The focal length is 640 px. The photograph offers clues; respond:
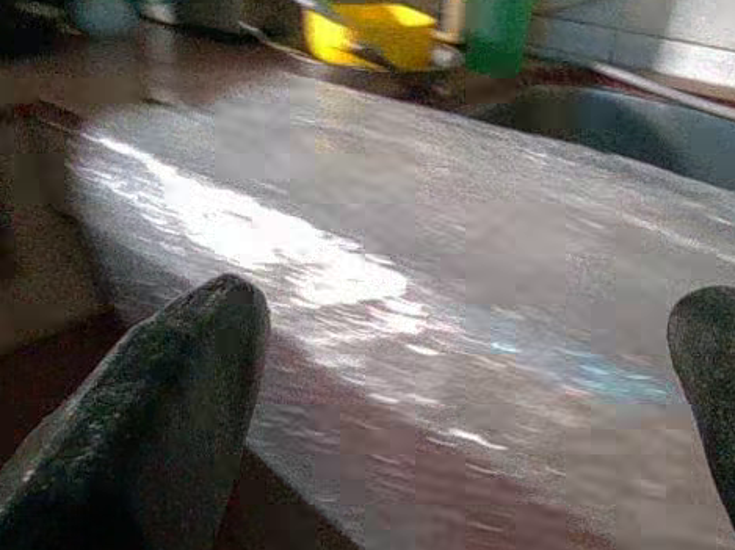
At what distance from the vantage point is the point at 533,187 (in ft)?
1.058

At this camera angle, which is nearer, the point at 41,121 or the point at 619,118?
the point at 41,121

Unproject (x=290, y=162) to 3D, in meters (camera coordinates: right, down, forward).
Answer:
(-0.042, -0.061, 0.344)

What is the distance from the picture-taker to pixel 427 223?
0.285 m

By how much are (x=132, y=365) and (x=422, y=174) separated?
275 millimetres

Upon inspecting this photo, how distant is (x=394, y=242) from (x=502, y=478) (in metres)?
0.105

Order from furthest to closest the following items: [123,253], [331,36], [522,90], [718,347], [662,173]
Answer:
1. [522,90]
2. [331,36]
3. [123,253]
4. [662,173]
5. [718,347]

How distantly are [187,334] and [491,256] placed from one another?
0.646 ft

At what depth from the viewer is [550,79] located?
0.669m

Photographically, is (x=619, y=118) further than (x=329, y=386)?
Yes

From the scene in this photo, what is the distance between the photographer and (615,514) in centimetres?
20.6

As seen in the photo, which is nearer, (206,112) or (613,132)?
(206,112)

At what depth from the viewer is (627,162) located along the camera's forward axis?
1.162ft

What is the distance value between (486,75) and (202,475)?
613mm

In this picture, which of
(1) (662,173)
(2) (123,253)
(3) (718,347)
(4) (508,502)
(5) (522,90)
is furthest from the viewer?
(5) (522,90)

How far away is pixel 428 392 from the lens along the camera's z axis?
9.77 inches

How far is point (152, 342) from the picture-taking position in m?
0.075

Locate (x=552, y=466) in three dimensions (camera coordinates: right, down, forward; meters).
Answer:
(0.065, 0.067, 0.218)

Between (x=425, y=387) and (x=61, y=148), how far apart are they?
1.063 feet

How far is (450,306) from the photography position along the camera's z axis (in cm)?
24.8

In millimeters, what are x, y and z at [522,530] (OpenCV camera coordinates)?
(60, 100, 243)

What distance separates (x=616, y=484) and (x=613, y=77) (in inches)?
22.10

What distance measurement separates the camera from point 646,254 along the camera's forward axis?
26.6 centimetres
